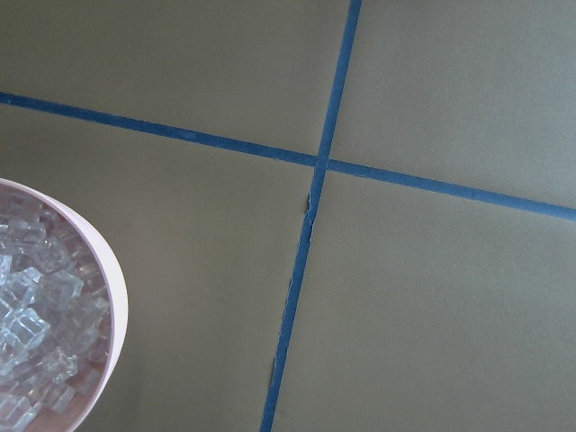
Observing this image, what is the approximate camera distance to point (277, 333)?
1.229ft

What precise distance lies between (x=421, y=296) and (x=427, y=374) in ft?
0.23

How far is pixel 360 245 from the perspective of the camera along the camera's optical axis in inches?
14.71

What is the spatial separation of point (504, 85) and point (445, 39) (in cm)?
6.6

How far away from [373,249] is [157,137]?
0.722 feet

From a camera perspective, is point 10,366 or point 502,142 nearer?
point 10,366

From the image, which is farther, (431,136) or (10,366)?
(431,136)

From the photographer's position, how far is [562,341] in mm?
372

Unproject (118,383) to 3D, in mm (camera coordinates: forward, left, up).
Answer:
(377, 155, -154)

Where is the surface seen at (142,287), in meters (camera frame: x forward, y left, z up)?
(0.376, 0.132, -0.066)

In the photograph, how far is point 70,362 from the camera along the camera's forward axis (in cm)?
31.9

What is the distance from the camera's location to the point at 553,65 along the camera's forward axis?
1.216ft

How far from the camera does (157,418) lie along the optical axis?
0.38 meters

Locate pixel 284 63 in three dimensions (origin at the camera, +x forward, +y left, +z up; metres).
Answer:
(0.374, 0.004, 0.136)

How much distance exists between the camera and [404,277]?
37.3cm

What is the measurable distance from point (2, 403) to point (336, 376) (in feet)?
0.88

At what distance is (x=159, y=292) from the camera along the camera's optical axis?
1.233 ft

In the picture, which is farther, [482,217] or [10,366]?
[482,217]

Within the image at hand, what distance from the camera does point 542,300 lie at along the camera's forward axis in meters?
0.37

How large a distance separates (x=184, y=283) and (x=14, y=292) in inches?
5.06

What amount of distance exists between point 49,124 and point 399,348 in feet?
1.23
